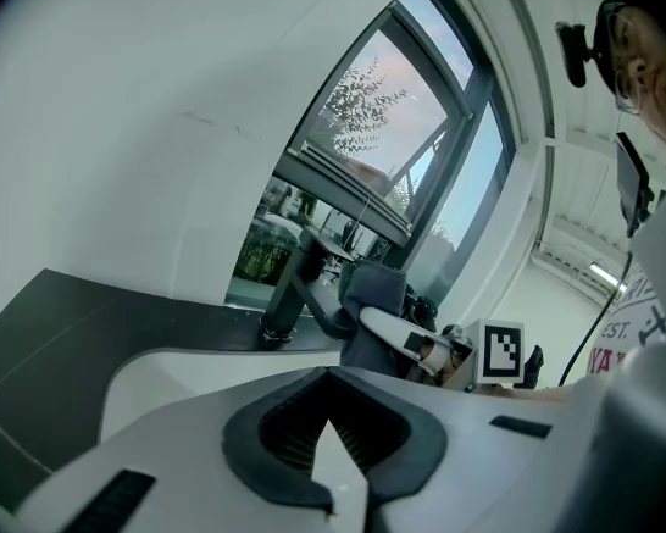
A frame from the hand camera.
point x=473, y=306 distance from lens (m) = 1.41
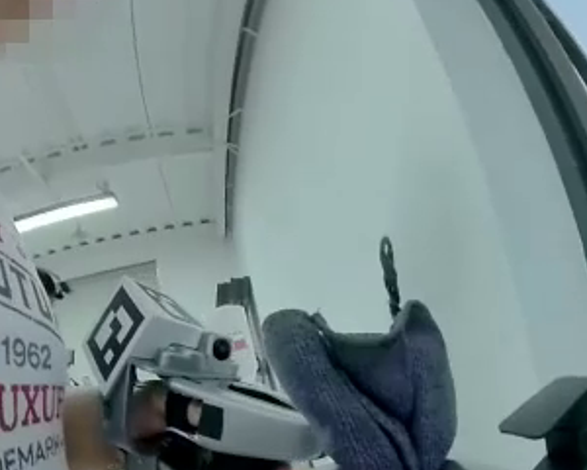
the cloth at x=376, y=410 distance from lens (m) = 0.08
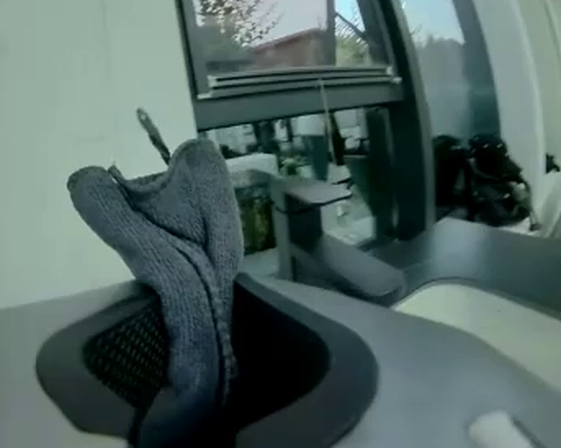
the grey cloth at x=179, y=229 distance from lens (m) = 0.09
